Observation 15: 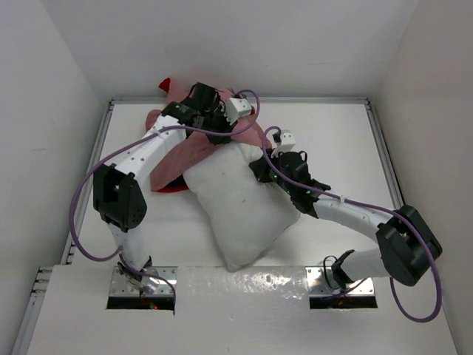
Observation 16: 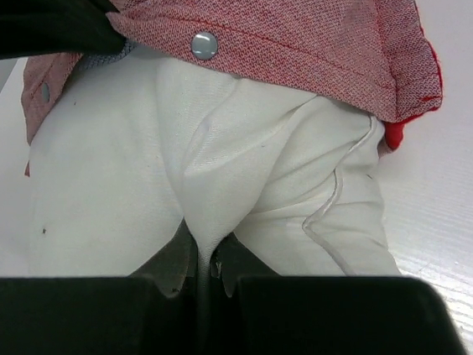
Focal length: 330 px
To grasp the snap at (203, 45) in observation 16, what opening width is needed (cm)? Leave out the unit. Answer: 1.1
